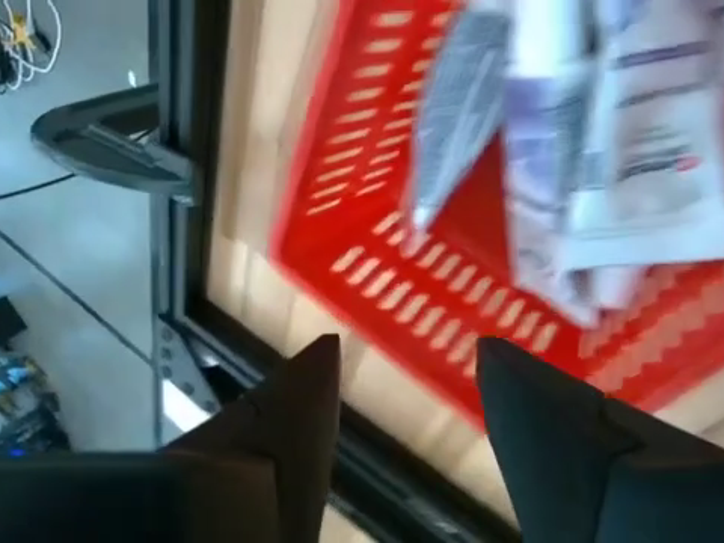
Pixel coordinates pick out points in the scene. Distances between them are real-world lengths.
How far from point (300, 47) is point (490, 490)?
0.742 ft

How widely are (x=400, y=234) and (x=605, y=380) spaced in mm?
85

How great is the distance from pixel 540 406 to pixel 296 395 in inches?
1.48

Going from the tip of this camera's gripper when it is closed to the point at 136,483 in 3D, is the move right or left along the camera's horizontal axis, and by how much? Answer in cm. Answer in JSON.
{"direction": "left", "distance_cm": 2.7}

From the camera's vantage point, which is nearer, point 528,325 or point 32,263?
point 528,325

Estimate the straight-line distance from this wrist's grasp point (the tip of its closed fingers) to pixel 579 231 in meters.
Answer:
0.056

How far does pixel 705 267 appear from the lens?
0.118m

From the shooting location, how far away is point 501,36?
12.8cm

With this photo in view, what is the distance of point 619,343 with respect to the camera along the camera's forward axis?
134mm

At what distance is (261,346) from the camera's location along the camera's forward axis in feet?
0.951

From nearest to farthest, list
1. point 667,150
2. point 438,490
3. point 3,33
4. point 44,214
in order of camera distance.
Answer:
point 667,150 < point 438,490 < point 3,33 < point 44,214

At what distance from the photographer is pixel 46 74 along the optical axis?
175.6 cm

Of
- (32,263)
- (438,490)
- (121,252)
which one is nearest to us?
(438,490)

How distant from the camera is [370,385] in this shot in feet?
0.855

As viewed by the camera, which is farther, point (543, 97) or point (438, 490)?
point (438, 490)

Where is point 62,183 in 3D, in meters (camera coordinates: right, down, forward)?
(-1.324, -0.390, 2.160)

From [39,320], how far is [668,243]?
372.4 cm

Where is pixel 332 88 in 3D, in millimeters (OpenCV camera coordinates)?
(-8, -48, 129)

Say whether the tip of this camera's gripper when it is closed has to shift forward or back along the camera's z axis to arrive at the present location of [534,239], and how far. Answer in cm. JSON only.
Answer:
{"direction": "forward", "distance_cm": 2.5}

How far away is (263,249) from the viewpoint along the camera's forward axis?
0.257 metres

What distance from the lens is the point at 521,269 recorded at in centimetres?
14.6

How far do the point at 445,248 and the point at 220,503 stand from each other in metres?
0.150

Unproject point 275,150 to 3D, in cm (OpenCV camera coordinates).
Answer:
(-3.9, -5.5, 22.0)

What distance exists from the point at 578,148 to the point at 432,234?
75mm

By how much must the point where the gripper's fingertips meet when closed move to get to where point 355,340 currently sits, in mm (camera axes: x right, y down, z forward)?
(-15, 15, 140)

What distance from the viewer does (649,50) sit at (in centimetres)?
10.4

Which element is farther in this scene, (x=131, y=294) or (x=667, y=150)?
(x=131, y=294)
